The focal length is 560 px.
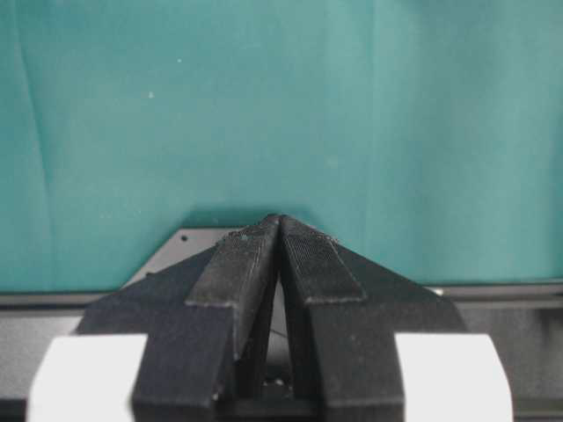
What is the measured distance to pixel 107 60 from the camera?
0.40 metres

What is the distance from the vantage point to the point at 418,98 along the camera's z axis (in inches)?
15.98

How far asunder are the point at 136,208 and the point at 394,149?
0.20 meters

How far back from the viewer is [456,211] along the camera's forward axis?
431 millimetres

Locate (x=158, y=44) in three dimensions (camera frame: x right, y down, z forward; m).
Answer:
(-0.079, -0.115, 0.392)

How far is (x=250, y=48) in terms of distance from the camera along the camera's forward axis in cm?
39.4

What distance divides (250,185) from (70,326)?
18.9 cm

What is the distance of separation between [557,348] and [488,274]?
9.5 centimetres

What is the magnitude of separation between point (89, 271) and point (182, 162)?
0.12 meters

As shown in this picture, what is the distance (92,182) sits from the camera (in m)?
0.42

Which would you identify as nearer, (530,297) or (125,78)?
(125,78)

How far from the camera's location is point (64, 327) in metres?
0.46

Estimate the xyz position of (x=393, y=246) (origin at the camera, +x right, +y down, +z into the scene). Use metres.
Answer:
(0.095, 0.030, 0.438)

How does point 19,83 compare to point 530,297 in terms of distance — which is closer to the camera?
point 19,83

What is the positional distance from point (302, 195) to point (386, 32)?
0.434 ft

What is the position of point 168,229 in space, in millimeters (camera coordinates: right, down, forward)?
(-80, 16, 430)

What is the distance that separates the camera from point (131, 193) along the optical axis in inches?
16.62

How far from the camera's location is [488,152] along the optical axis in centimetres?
41.8

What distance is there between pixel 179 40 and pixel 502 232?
28.5 cm

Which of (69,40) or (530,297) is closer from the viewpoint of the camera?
(69,40)

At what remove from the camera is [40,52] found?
0.39 metres
